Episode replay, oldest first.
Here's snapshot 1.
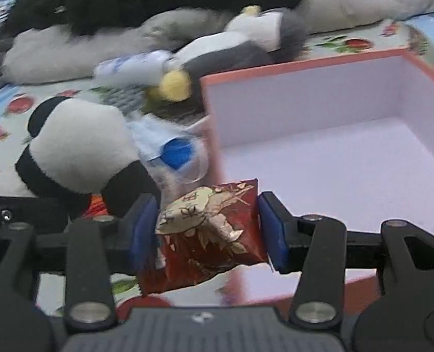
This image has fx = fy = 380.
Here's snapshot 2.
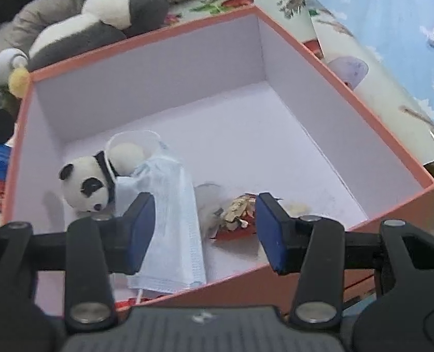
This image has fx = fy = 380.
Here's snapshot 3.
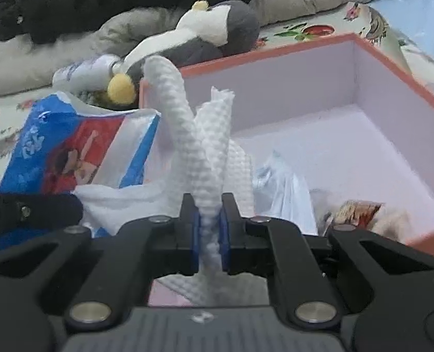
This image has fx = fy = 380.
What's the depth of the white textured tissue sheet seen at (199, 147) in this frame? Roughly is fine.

5 inches.

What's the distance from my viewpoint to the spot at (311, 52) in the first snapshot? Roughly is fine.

30 inches.

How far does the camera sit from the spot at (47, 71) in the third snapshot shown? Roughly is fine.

31 inches.

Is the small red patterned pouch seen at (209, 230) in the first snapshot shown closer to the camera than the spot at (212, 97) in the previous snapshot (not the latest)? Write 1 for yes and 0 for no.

1

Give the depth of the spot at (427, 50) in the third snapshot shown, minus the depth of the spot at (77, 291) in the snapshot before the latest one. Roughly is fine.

22 inches.

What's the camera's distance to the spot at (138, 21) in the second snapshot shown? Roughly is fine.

23 inches.

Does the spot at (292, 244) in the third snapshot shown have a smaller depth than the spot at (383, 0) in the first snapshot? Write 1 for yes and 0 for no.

1

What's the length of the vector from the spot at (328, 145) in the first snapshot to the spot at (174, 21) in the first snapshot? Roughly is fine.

18 inches.

